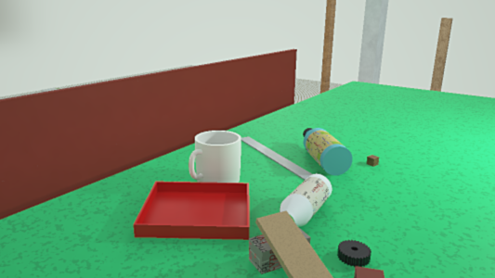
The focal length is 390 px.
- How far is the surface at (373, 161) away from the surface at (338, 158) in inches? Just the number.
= 4
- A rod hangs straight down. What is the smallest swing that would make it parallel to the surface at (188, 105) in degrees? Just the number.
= 0
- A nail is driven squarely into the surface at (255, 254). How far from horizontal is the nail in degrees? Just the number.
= 1
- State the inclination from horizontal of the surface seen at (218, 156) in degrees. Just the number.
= 90
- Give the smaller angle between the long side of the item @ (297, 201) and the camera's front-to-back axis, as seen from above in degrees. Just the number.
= 30
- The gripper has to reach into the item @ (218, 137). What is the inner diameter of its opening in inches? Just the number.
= 3
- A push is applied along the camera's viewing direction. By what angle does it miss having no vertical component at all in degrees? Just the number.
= 19
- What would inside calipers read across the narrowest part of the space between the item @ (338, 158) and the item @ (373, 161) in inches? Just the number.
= 2
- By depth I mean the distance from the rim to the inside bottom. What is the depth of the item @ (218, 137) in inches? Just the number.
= 3
